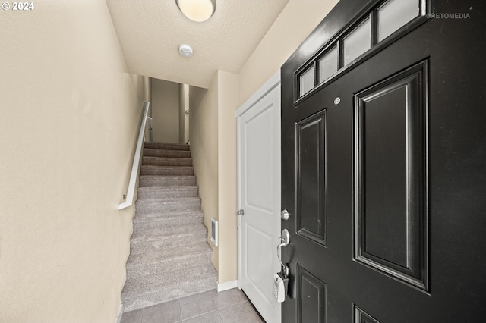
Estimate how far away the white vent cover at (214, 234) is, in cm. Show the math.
Opposite edges: (214, 218), (214, 246)
True size: about 32.1 cm
Size in pixels = 246 - 218 = 28 px
Focal length: about 180 px
Distance = focal length * true size / size in pixels = 180 * 32.1 / 28 = 206.4 cm
